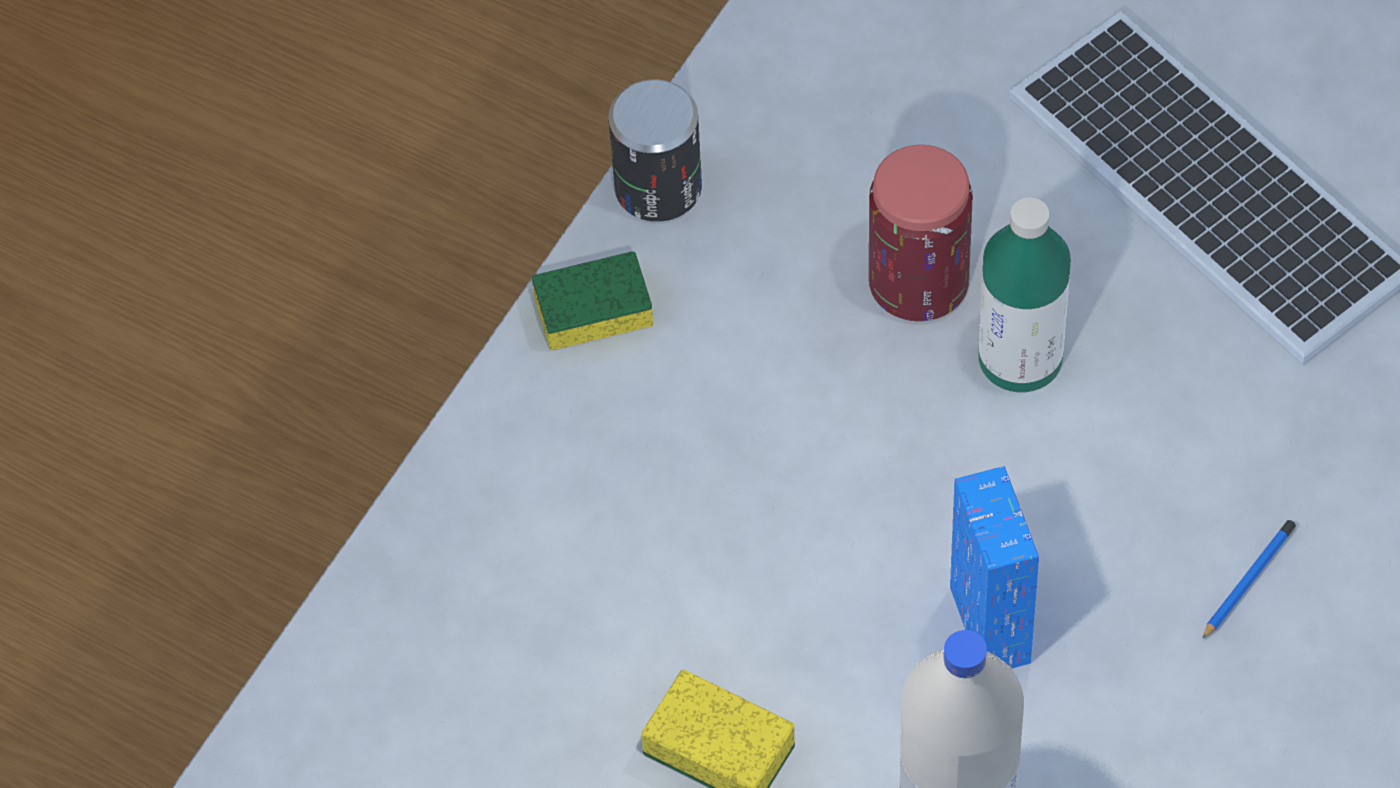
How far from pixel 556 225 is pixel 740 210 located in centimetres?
83.9

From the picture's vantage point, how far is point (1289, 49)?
3524 mm

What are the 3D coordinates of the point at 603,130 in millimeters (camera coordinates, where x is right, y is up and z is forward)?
(-102, 279, 4334)

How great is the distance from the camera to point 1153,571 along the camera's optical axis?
3.257m

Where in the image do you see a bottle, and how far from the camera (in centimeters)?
(1024, 300), 323.3 centimeters

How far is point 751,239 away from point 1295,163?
465mm

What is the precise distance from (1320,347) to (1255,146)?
0.656 ft

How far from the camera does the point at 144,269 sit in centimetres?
425.9

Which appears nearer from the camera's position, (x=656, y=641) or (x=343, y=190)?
(x=656, y=641)

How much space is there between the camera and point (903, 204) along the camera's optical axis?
3.273 meters

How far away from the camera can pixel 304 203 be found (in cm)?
429.7

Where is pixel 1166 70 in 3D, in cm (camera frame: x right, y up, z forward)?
(39.8, 27.6, 349.5)

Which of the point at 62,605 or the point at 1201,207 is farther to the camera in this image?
the point at 62,605

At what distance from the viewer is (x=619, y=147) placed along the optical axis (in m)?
3.375

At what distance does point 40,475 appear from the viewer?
4130mm

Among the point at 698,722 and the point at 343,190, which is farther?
the point at 343,190

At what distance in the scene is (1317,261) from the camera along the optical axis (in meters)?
3.388

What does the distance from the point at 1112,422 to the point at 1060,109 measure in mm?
306
